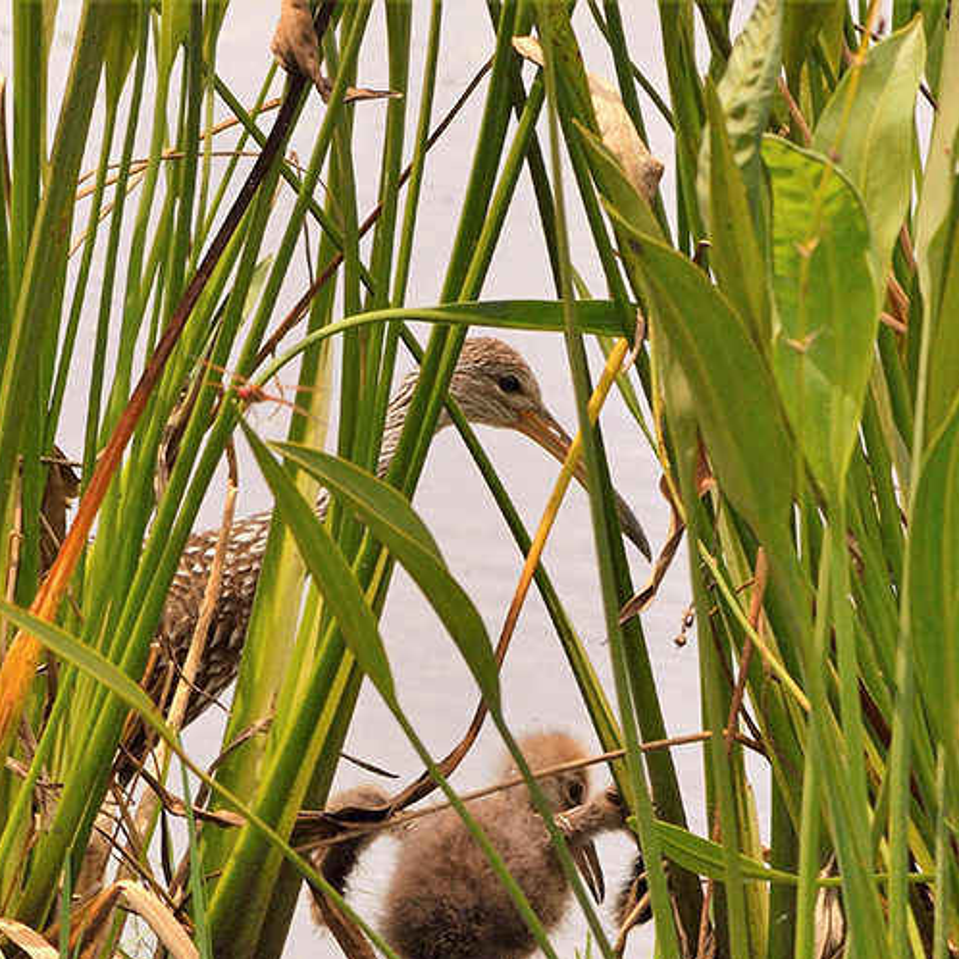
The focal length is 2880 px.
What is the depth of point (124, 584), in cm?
188.8
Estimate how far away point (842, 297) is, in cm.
141.3
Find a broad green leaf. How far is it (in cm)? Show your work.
Location: (721, 389)
Opposite edges: (613, 208), (786, 644)
Apparent size = √((786 - 613)² + (644 - 208)²) = 469 px
Physical size ≈ 23.3 cm
Distance = focal length · physical size / apparent size = 2880 · 23.3 / 469 = 143.1 cm
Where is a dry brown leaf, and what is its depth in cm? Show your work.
Location: (611, 126)
Opposite edges: (530, 35), (661, 183)
Apparent size = √((661 - 530)² + (183 - 35)²) = 198 px
Physical size ≈ 10.3 cm
Distance = focal length · physical size / apparent size = 2880 · 10.3 / 198 = 149.8 cm
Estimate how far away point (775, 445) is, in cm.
144.4
